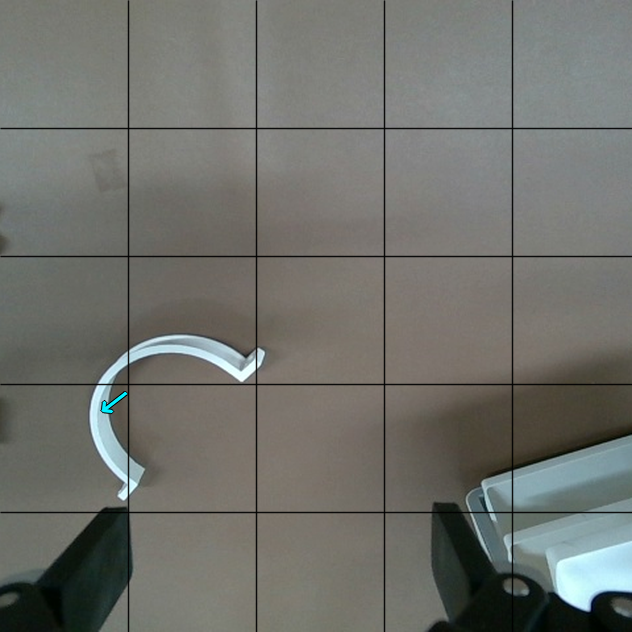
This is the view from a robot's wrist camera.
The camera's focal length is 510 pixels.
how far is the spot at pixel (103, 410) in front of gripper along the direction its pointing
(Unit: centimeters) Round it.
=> 29 cm
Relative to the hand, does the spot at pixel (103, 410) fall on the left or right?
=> left
